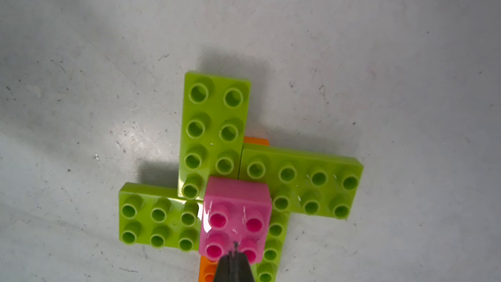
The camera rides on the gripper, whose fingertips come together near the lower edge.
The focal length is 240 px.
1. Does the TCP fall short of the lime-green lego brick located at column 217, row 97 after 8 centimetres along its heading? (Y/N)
N.
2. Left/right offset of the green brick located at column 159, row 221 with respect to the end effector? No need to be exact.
Best guess: 4 centimetres to the left.
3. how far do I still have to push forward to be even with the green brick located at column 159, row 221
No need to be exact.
3 centimetres.
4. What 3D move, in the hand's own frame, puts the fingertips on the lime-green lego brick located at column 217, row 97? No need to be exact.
Shift 1 centimetre to the left, 5 centimetres up and 5 centimetres forward.
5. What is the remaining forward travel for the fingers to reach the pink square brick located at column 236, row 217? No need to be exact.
Roughly 2 centimetres.
